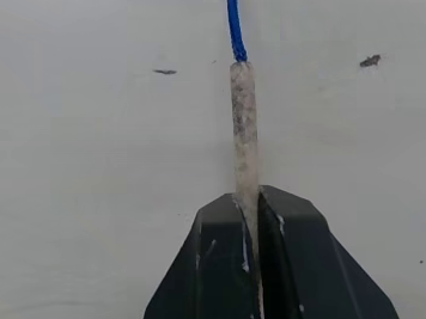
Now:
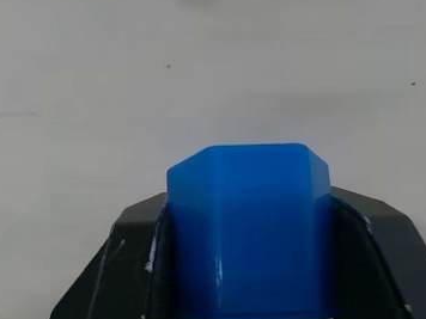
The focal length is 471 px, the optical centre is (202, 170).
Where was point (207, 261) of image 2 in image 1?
moved
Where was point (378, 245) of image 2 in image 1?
on the gripper
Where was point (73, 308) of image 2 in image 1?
on the gripper
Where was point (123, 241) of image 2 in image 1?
on the gripper
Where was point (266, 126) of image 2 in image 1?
hidden
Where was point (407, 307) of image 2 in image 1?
on the gripper
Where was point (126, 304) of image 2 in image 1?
on the gripper
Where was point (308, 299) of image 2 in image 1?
moved
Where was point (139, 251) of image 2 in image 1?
on the gripper
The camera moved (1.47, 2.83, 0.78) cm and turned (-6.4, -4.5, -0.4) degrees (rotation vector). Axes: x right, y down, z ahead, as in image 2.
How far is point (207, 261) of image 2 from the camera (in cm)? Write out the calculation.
Match in image 1: it moved, so can't triangulate
Estimated depth ≈ 7.8 cm
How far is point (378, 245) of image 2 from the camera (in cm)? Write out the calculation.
Match in image 1: it moves with the camera, so can't triangulate
Estimated depth ≈ 6.9 cm
